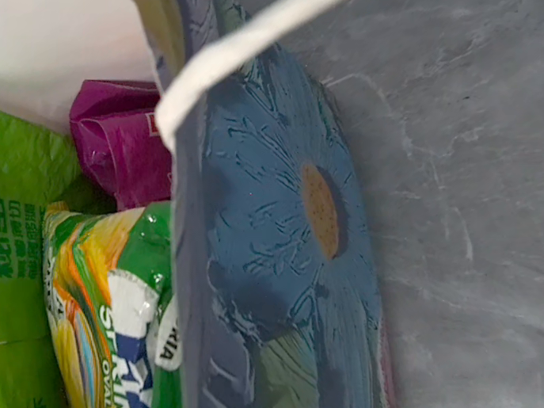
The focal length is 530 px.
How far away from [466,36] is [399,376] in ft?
0.609

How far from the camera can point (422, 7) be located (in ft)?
1.077

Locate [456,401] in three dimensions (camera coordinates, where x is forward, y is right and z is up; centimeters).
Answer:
(31.5, 9.4, -9.6)

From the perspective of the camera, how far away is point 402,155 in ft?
1.080

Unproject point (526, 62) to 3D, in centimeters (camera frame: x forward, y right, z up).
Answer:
(30.9, 13.6, 7.4)

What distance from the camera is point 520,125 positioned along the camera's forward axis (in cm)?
30.9

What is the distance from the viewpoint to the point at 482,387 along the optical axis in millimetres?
311

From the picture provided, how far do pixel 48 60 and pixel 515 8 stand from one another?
0.256 metres

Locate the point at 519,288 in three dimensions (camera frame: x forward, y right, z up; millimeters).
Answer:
(307, 125, -39)

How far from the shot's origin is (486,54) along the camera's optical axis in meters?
0.316

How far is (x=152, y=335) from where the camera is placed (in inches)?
5.81

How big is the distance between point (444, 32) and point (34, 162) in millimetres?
243

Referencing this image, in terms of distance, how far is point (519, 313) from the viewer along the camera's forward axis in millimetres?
307

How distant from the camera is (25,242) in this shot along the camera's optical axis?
0.196 metres

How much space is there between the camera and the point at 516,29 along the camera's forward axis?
311mm
